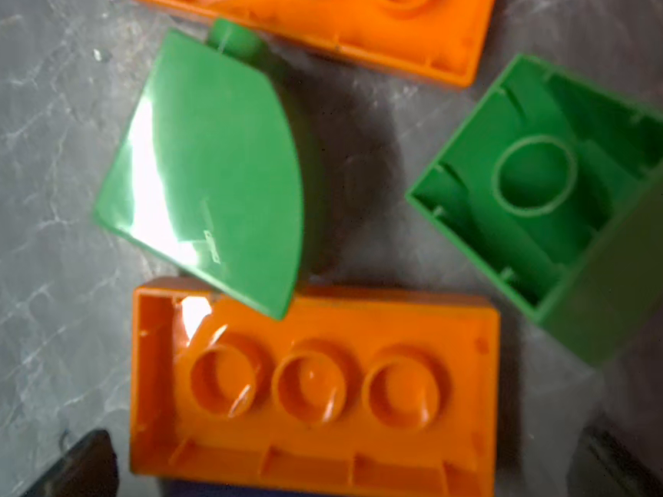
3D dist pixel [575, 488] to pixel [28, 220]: 4.6 inches.
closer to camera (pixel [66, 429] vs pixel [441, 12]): Pixel [441, 12].
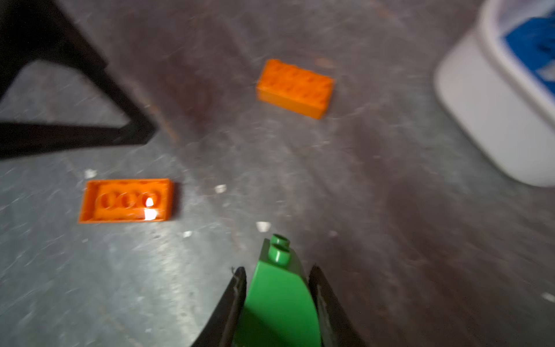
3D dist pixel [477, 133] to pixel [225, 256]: 9.6 inches.
